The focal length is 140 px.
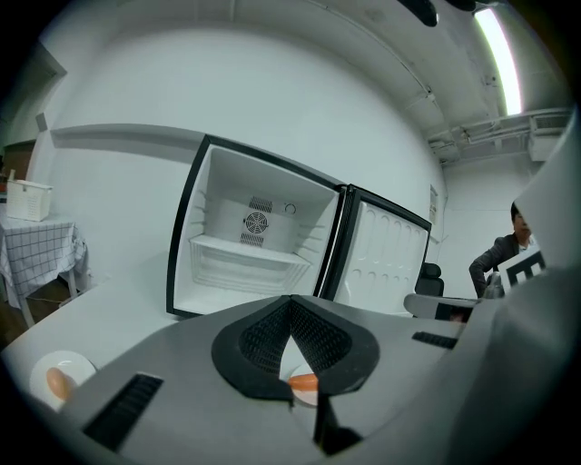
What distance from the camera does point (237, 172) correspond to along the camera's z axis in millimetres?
376

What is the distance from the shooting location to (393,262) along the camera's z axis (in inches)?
14.96

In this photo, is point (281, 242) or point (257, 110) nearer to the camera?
point (281, 242)

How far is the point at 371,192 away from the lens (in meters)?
0.356

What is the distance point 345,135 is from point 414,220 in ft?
2.746

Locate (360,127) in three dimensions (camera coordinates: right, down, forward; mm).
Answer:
(608, -866, 920)

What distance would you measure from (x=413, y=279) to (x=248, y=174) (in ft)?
2.231

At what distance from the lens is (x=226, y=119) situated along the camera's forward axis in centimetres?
61.3

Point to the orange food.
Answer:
(304, 382)

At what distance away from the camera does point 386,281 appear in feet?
1.246

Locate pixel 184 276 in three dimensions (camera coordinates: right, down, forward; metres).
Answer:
(-0.274, 0.123, 0.301)

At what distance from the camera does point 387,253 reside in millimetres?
376

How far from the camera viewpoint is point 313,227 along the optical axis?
46.1 centimetres

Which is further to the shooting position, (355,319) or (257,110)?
(257,110)

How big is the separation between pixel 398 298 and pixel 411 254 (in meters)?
0.164

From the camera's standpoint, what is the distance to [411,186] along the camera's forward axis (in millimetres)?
1228

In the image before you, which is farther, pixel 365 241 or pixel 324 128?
pixel 324 128

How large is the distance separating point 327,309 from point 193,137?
100.2cm
